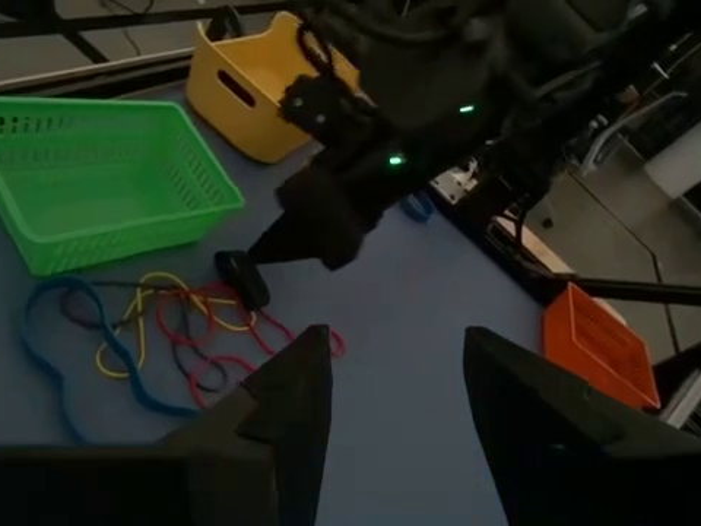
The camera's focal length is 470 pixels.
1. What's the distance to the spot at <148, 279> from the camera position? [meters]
Roughly 0.346 m.
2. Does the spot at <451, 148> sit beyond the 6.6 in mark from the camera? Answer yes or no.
Yes
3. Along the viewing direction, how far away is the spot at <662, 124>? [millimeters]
That's 4651 mm.
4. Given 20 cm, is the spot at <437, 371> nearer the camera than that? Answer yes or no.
No
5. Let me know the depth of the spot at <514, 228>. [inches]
Roughly 28.3 in.
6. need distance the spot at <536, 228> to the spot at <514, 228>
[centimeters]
Around 250.2 cm, point to point.
